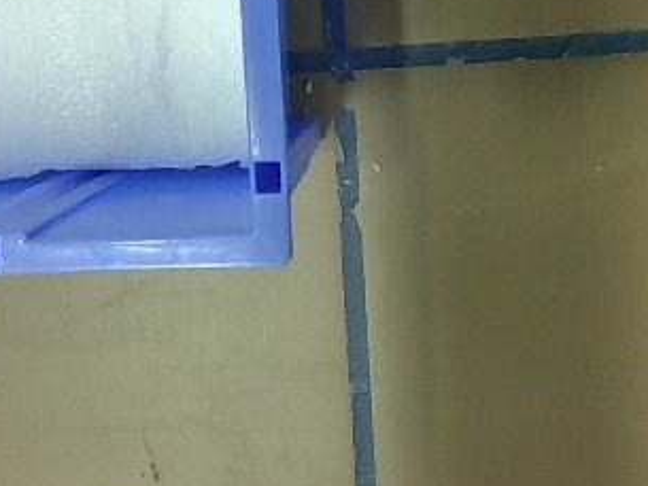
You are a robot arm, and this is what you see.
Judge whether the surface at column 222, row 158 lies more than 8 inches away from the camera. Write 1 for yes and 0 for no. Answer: 1
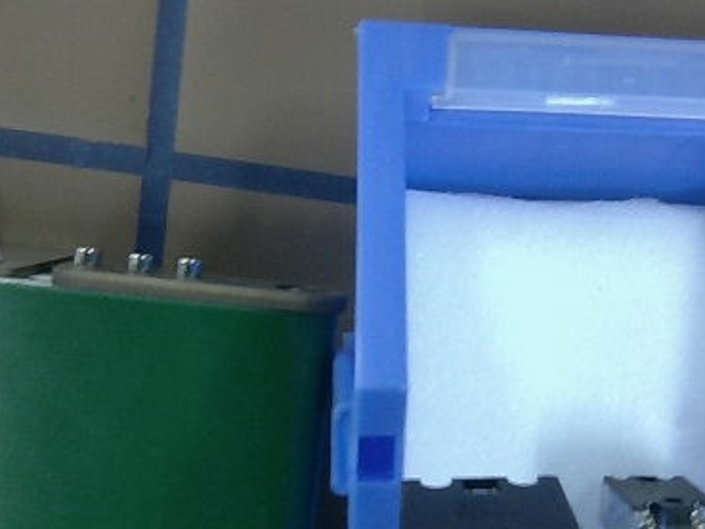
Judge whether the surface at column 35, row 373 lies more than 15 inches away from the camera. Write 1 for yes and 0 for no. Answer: 0
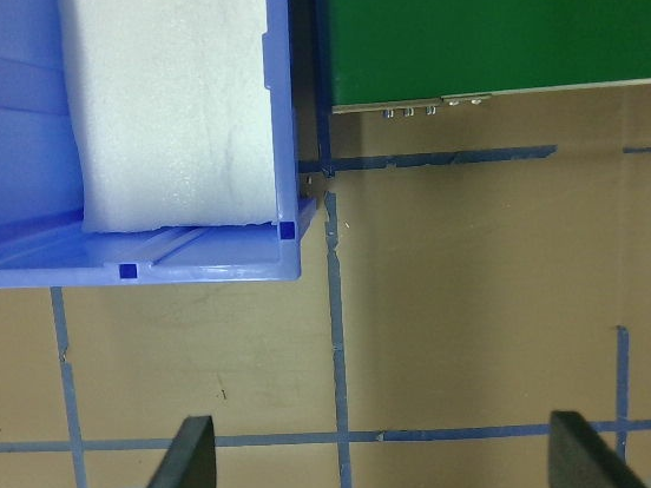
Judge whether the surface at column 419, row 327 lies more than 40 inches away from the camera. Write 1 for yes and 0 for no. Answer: 0
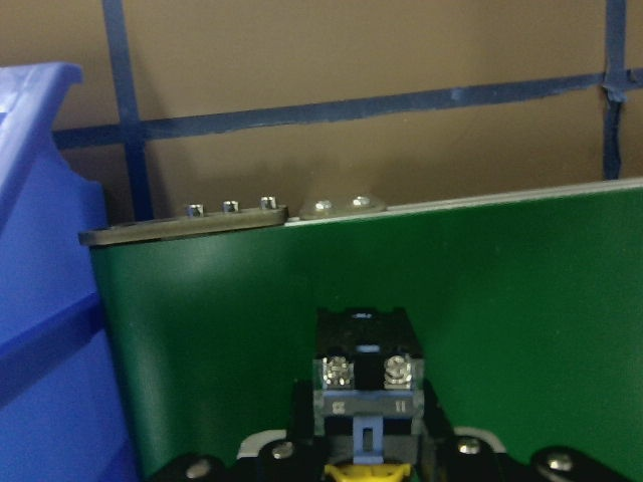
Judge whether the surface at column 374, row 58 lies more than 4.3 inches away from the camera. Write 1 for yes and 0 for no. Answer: 1
